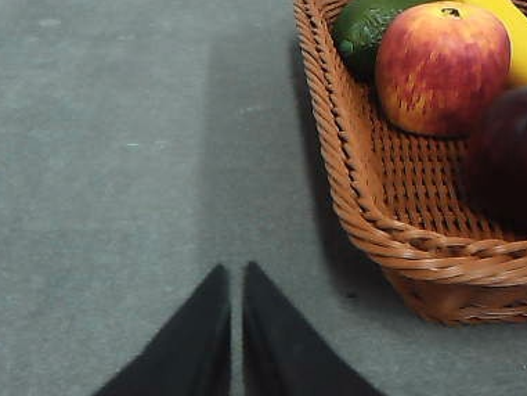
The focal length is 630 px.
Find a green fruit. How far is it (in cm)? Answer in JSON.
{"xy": [363, 20], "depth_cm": 38.6}
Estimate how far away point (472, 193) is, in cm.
31.0
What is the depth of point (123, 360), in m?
0.242
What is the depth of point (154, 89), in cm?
42.3
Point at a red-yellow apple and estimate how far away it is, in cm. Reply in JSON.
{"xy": [443, 54], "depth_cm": 31.7}
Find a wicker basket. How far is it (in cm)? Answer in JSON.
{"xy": [458, 267], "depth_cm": 20.4}
